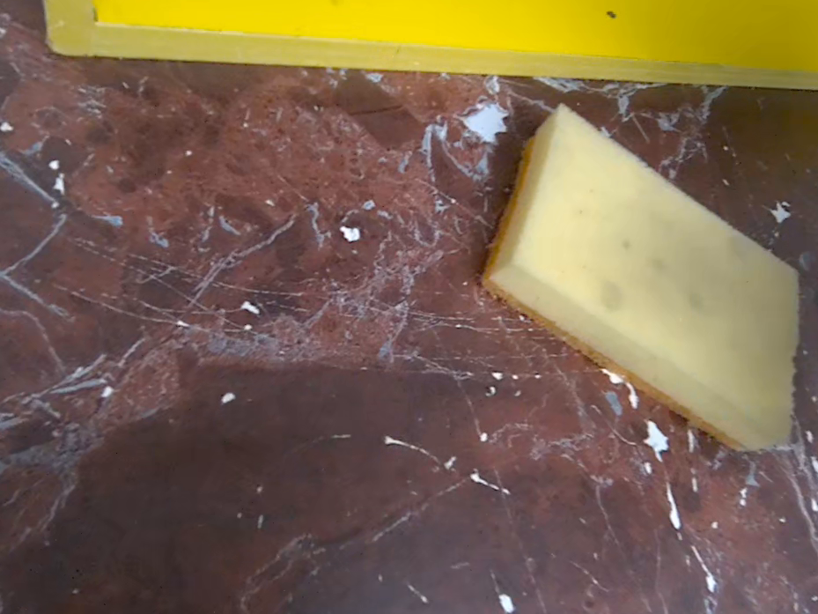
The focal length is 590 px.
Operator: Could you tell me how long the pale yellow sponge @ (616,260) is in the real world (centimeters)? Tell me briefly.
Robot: My estimate is 11.9 cm.
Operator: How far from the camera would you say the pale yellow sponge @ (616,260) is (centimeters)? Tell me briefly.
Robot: That's 19.9 cm.
